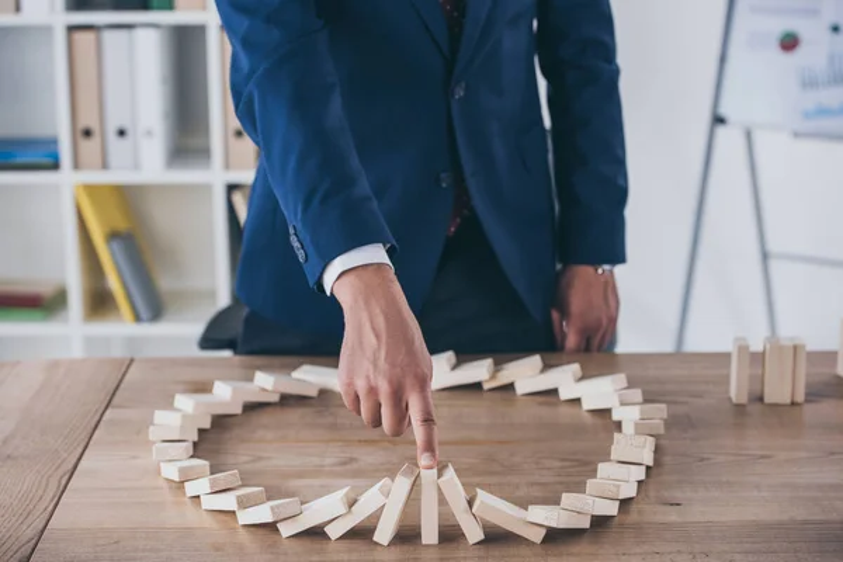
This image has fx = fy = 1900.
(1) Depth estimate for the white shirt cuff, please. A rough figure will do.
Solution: 2.0 m
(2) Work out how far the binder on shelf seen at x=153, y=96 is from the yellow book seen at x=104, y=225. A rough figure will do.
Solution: 0.3 m
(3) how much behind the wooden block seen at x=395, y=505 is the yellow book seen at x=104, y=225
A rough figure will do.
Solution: 2.3 m
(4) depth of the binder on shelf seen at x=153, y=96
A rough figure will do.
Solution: 3.9 m
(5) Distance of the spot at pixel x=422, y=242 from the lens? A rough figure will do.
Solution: 2.4 m
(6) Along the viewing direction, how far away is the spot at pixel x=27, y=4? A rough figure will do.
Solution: 3.9 m
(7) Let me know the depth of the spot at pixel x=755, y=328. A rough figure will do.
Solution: 4.6 m
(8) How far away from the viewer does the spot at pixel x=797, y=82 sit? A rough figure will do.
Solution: 4.0 m
